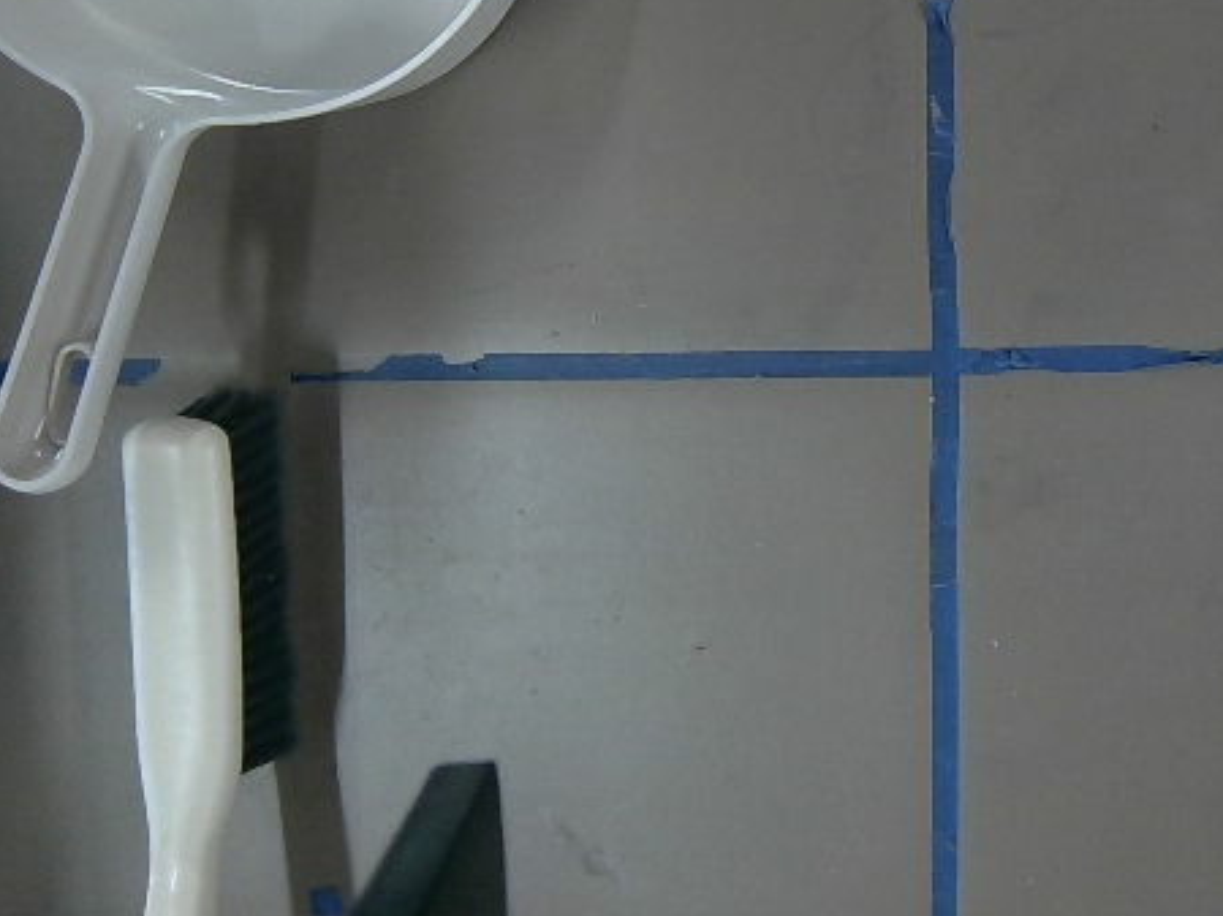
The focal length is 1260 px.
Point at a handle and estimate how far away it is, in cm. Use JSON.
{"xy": [44, 430], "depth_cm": 40.5}
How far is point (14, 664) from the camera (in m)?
0.503
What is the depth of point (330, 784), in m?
0.500
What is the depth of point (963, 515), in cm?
47.4
